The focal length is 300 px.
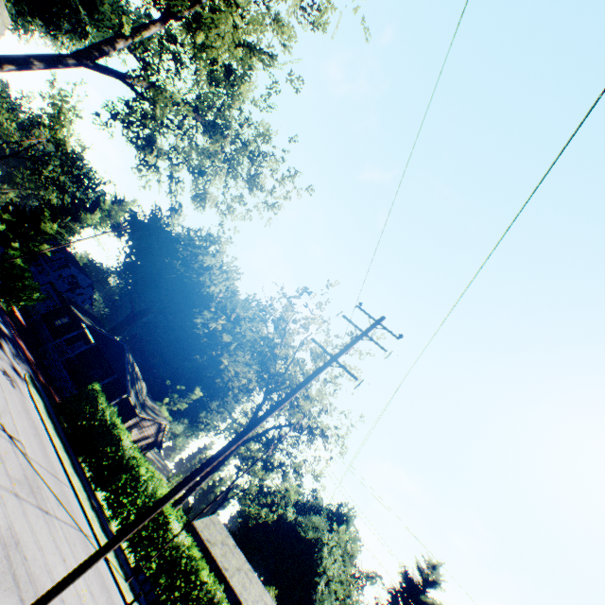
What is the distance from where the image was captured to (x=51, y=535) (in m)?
10.0

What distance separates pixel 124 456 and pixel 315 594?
154 feet

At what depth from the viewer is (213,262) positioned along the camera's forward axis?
65500 millimetres

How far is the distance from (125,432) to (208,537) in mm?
16156

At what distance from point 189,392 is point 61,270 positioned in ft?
105

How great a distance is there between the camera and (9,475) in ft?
31.9

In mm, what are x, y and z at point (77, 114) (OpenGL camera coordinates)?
(-37499, 31209, -50312)

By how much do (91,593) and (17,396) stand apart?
33.3 ft

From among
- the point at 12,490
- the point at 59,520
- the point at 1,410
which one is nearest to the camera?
the point at 12,490

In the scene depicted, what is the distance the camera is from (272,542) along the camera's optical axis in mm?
53688

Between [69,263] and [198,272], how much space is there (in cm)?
2216

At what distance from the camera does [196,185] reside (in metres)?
16.4

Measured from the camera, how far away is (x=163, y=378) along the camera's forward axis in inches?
2178

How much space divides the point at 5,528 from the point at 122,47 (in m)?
17.7

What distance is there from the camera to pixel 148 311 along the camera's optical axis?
195 feet

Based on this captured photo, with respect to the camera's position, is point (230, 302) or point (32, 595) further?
point (230, 302)

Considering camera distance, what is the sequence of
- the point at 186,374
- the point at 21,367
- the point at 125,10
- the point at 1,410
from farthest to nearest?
1. the point at 186,374
2. the point at 125,10
3. the point at 21,367
4. the point at 1,410

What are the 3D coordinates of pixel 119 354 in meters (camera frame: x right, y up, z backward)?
(-19.26, -5.53, -31.86)

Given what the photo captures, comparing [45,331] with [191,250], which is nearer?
[45,331]

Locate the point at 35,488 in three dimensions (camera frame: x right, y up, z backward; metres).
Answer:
(-9.73, -6.77, -11.02)

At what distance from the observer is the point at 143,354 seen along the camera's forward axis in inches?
2445

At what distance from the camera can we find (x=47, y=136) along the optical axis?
166 feet

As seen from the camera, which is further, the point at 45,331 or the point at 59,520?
the point at 45,331
